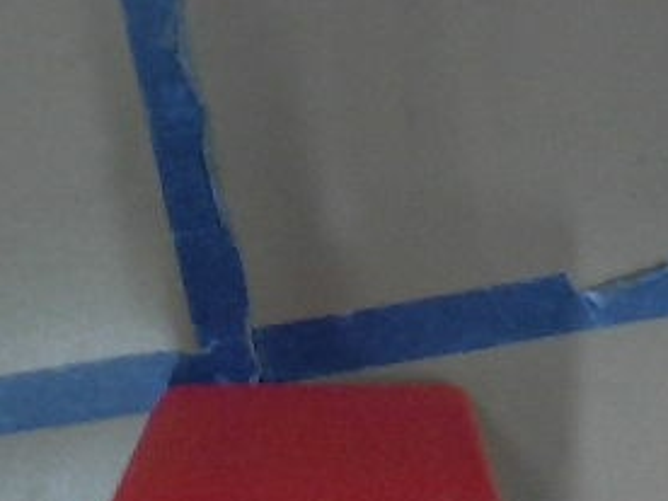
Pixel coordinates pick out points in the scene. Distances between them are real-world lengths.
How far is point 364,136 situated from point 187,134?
2.7 centimetres

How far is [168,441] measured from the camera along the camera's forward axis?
15.7 cm

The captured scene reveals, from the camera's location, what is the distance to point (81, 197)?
0.174 m

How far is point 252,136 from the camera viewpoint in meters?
0.171

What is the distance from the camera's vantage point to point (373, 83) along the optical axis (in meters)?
0.168

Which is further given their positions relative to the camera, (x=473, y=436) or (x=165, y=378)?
(x=165, y=378)

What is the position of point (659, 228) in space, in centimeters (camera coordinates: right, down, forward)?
(4.9, -0.3, 17.2)

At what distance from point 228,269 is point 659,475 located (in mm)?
76

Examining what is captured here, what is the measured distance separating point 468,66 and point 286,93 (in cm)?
2.7

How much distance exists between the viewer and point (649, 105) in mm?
168

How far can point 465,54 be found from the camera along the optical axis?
16.7 centimetres

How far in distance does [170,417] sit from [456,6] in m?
0.073

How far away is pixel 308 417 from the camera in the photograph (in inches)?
6.46

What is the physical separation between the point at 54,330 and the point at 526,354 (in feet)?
0.245

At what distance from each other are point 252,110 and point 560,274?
0.053 metres

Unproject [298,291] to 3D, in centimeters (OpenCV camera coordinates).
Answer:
(-0.6, 0.6, 17.6)

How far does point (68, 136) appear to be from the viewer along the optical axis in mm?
172

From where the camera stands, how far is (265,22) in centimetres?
16.7

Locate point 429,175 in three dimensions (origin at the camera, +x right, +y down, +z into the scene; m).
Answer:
(0.014, -0.011, 0.171)
